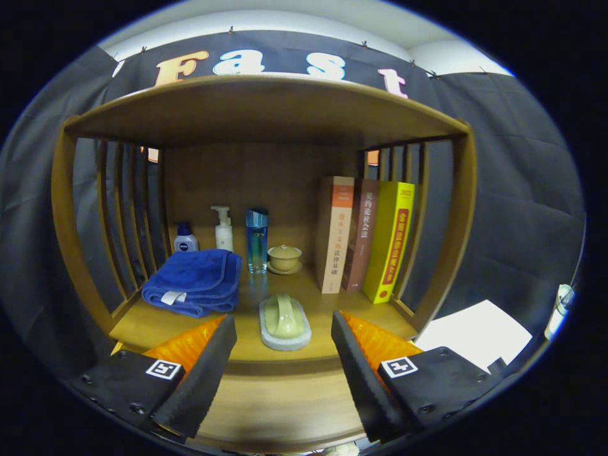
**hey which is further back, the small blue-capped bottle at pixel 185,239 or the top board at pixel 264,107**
The small blue-capped bottle.

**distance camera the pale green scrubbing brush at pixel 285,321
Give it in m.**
Approx. 0.264 metres.

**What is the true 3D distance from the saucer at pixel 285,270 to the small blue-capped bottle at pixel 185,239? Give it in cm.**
Approx. 26.6 centimetres.

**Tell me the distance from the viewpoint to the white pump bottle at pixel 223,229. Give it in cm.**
Approx. 47.3 centimetres.

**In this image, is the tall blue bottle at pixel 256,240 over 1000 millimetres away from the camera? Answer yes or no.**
No.

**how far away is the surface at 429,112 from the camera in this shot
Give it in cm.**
Approx. 18.0 centimetres.

